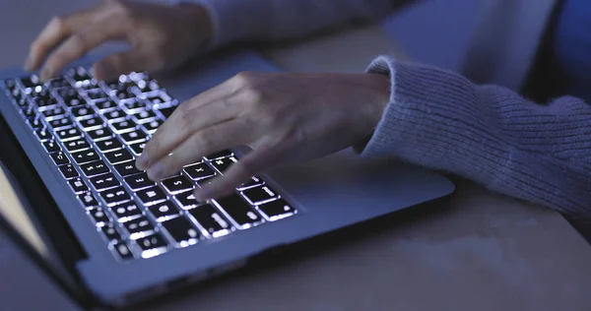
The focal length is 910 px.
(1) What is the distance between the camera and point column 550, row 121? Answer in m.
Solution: Its depth is about 0.721m.
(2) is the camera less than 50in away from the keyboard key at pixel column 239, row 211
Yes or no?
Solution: yes
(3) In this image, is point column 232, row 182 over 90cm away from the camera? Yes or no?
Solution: no
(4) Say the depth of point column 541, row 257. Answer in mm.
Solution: Roughly 636mm from the viewpoint.
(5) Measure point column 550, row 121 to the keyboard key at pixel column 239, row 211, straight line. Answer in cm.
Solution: It's about 26.3cm.
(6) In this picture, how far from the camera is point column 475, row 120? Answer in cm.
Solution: Looks like 68.8cm.
